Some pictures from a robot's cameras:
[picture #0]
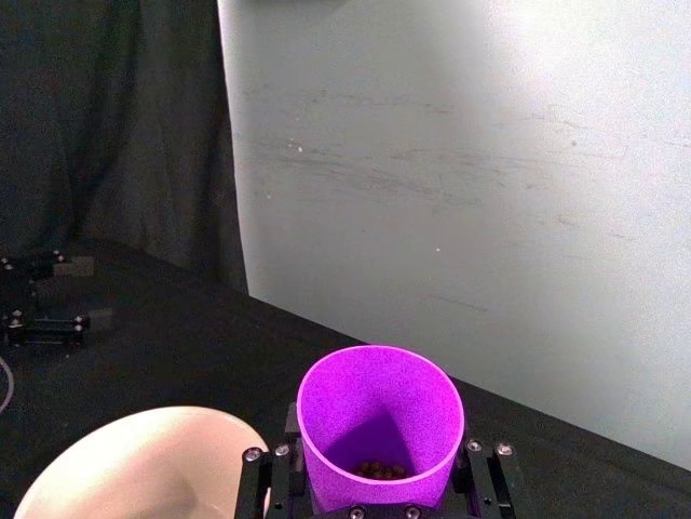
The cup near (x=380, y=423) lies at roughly 6.5 inches from the camera.
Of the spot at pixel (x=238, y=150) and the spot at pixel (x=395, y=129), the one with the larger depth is the spot at pixel (x=238, y=150).
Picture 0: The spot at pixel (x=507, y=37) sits 24.2 inches from the camera.
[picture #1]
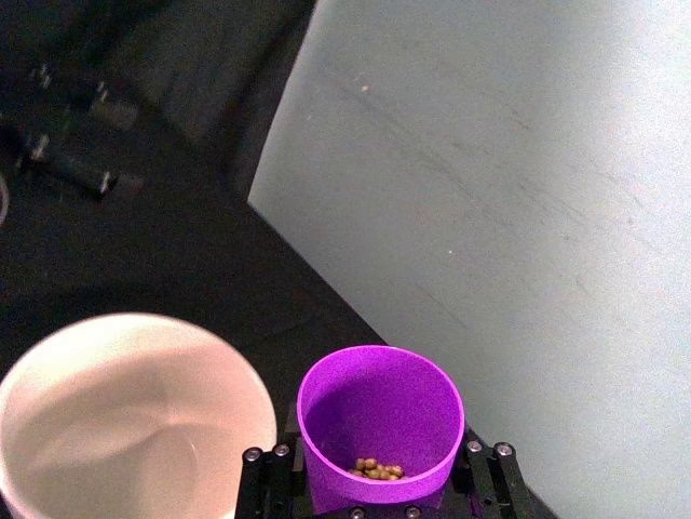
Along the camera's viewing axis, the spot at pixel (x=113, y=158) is 20.6 inches out.
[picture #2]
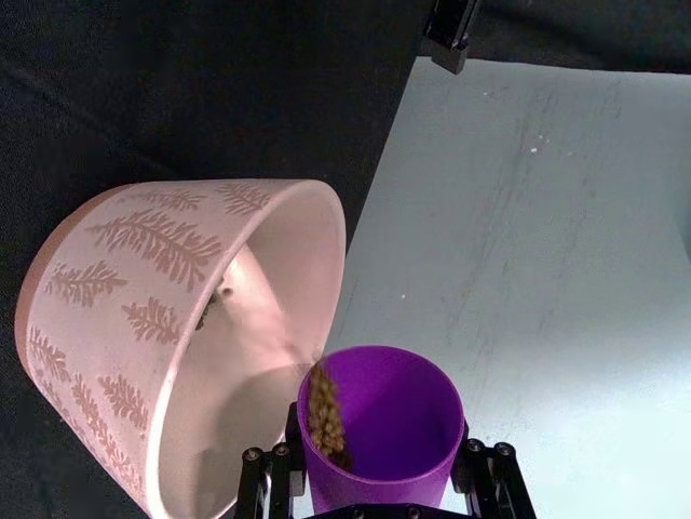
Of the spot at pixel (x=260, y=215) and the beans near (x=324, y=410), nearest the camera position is the spot at pixel (x=260, y=215).
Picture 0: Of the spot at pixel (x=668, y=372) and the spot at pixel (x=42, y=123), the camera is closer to the spot at pixel (x=668, y=372).
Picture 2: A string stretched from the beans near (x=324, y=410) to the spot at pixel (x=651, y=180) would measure 30.5 inches.
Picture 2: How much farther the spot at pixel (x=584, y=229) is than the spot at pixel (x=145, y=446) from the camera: 23.8 inches.
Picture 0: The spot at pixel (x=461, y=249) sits 29.1 inches from the camera.
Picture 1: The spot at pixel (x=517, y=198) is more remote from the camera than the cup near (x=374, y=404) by 20.1 inches.
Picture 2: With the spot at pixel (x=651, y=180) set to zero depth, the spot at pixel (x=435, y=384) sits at -21.5 inches.
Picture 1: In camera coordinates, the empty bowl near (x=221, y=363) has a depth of 10.9 inches.
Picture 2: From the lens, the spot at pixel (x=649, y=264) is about 26.9 inches away.
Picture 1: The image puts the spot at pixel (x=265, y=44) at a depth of 31.0 inches.
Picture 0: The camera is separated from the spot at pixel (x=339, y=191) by 33.2 inches.
